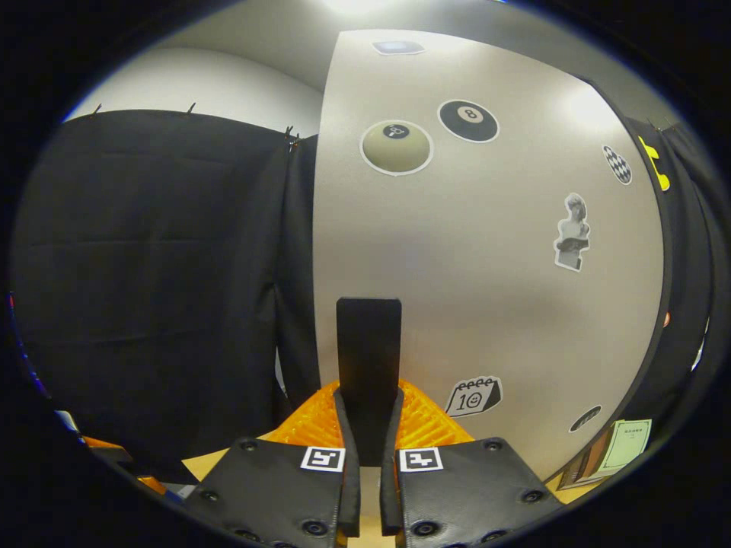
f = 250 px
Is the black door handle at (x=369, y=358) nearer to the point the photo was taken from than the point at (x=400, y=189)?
yes
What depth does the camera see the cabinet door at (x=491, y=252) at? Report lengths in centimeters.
13.1 centimeters
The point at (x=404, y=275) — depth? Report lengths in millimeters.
135 millimeters
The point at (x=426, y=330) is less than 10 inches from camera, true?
yes
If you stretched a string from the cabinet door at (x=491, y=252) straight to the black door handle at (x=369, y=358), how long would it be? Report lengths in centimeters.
9.7 centimeters
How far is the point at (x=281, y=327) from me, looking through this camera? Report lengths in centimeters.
94.0 centimeters
